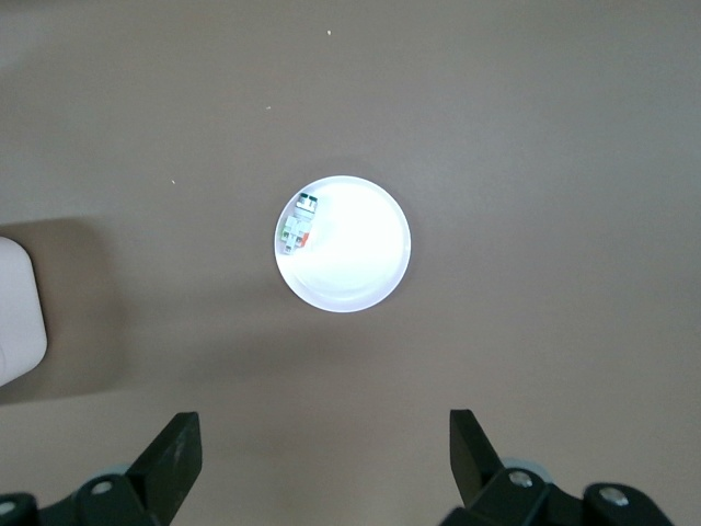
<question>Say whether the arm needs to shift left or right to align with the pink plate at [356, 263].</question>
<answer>Right</answer>
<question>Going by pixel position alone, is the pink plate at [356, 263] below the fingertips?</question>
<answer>No</answer>
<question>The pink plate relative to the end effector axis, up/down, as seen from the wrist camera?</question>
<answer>Up: 1.2 centimetres</answer>
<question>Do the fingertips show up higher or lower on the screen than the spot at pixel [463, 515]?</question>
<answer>Higher</answer>
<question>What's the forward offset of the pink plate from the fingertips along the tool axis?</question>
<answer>43.0 centimetres</answer>
